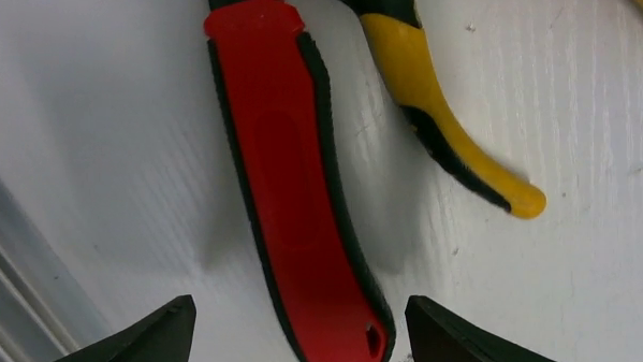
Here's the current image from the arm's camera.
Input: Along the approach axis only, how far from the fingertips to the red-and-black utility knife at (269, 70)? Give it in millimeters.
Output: 27 mm
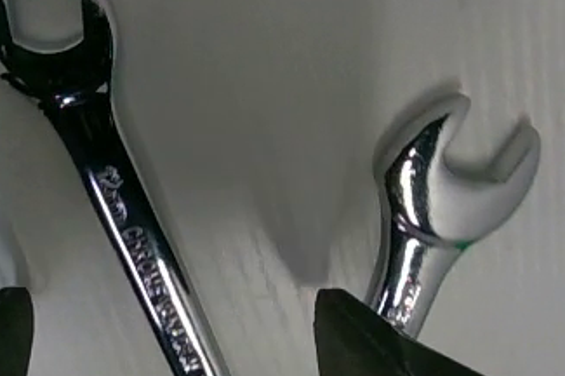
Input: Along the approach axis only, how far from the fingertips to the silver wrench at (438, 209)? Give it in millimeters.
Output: 15 mm
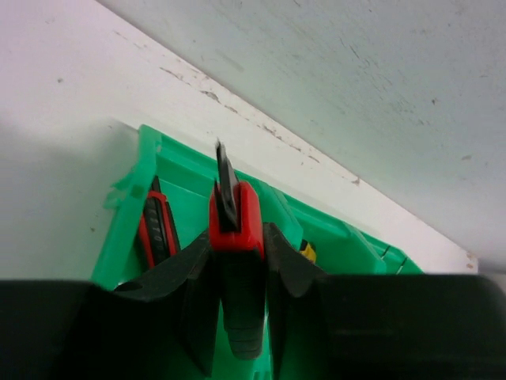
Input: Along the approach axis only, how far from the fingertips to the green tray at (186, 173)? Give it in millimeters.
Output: 77 mm
